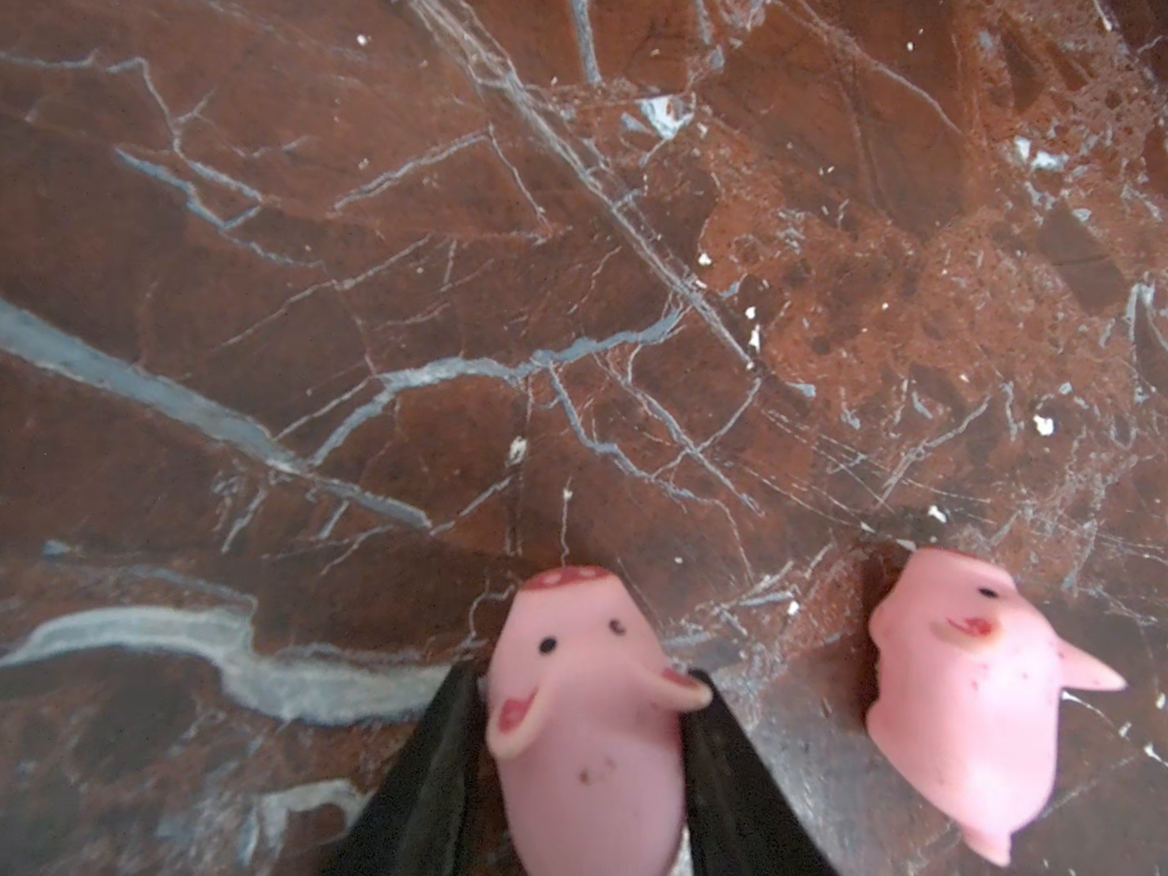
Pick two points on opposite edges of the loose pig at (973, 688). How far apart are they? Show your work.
Physical span ≈ 4.0 cm
Opposite edges: (909, 783), (1031, 604)
Apparent span = sqrt((1031 - 909)^2 + (783 - 604)^2) = 217 px
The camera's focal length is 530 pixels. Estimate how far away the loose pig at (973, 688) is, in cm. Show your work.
Distance = focal length * physical span / apparent span = 530 * 4.0 / 217 = 9.8 cm
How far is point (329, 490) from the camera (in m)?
0.098
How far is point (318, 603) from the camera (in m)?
0.096
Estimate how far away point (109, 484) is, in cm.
9.0
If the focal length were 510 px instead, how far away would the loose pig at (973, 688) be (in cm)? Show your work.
Distance = focal length * physical span / apparent span = 510 * 4.0 / 217 = 9.4 cm
